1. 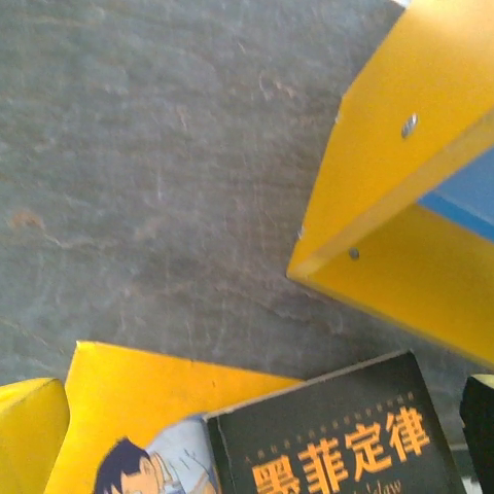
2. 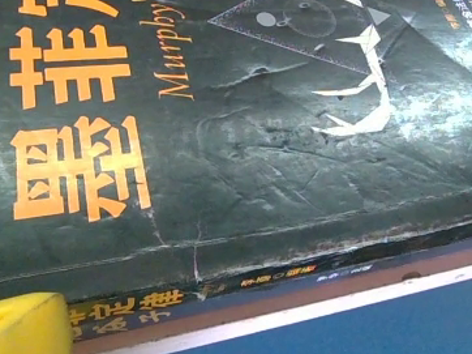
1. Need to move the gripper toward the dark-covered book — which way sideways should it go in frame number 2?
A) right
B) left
B
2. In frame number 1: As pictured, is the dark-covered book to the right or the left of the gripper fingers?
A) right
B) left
A
